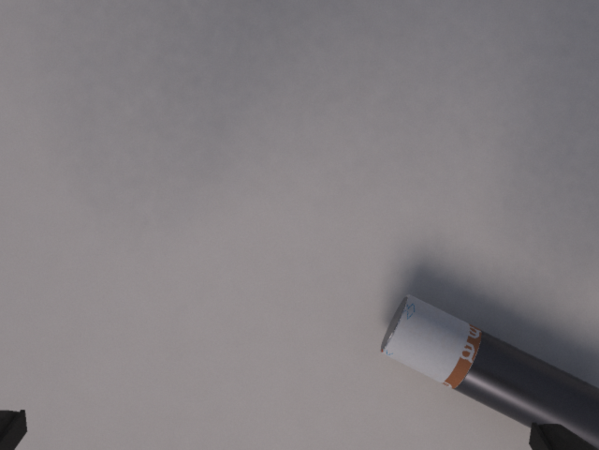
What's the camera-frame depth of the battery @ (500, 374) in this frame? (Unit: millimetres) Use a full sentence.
The range from the camera to the battery @ (500, 374) is 133 mm.

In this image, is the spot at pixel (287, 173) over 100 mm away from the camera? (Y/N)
Y

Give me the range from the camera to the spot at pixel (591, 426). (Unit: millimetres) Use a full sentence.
From where the picture was taken, the spot at pixel (591, 426) is about 131 mm away.

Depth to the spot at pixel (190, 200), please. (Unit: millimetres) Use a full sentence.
Measured from the camera, the spot at pixel (190, 200) is 153 mm away.

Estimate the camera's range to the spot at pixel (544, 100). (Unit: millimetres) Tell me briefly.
The spot at pixel (544, 100) sits 141 mm from the camera.

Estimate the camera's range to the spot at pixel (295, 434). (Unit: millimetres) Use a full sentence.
The camera is separated from the spot at pixel (295, 434) by 154 mm.

